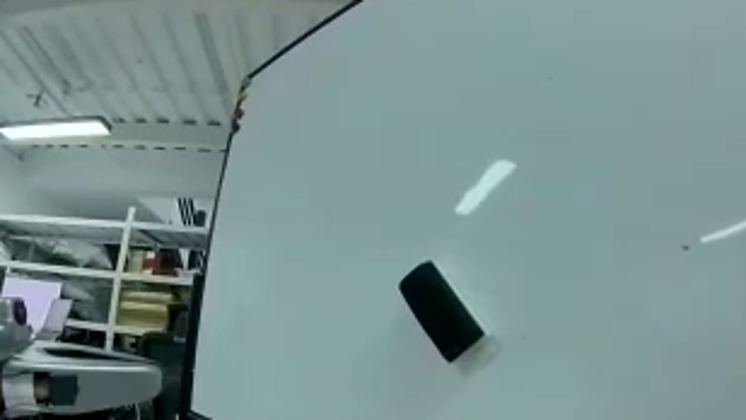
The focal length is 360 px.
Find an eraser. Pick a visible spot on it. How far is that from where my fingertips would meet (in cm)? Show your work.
Where the fingertips would meet: pixel (361, 411), depth ~ 10.7 cm
Eraser: pixel (443, 310), depth ~ 38.6 cm
Forward = object depth - fingertip depth = 38.6 - 10.7 = 27.9 cm
Right of the fingertips ~ 7.1 cm
Down from the fingertips ~ 2.2 cm
Total distance = sqrt(forward**2 + right**2 + down**2) = sqrt(27.9**2 + 7.1**2 + 2.2**2) = 28.9 cm
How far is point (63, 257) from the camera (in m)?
3.189
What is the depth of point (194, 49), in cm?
234.6
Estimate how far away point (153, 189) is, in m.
3.444
